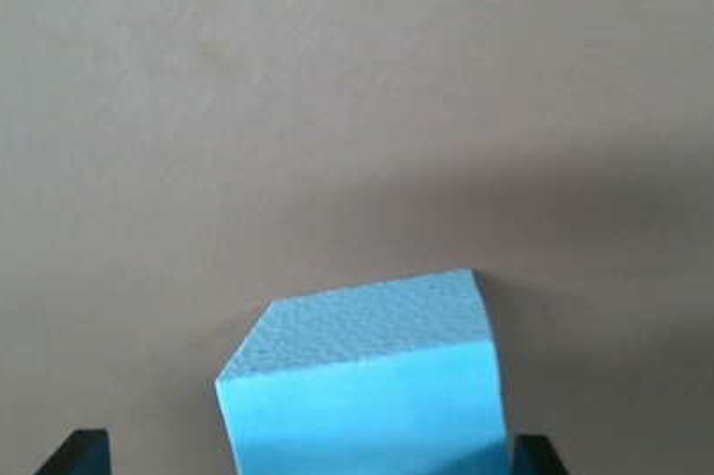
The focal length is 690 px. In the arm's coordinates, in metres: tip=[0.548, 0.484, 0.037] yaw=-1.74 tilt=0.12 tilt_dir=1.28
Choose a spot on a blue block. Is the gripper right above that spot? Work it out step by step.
Blue block: at (380, 463)
Going straight down, the gripper lands at: (317, 449)
Offset right in the picture ≈ 0.018 m
Offset up in the picture ≈ 0.008 m (as if seen from straight overhead; perspective puts the point's pixel below the landing spot)
Picture right, in the arm's axes = (cos(yaw), sin(yaw)) = (cos(-1.74), sin(-1.74)) = (-0.168, -0.986)
Picture up, in the arm's axes = (-sin(yaw), cos(yaw)) = (0.986, -0.168)
Move = offset right * picture right + offset up * picture up = 0.018 * (-0.168, -0.986) + 0.008 * (0.986, -0.168) = (0.005, -0.019) m
Goal = tip + move = (0.548, 0.484) + (0.005, -0.019) = (0.553, 0.465) m
Length of the move = sqrt(0.005^2 + (-0.019)^2) = 0.01965 m
Lined up (within 0.02 m)? 0.01965 < 0.02, so yes
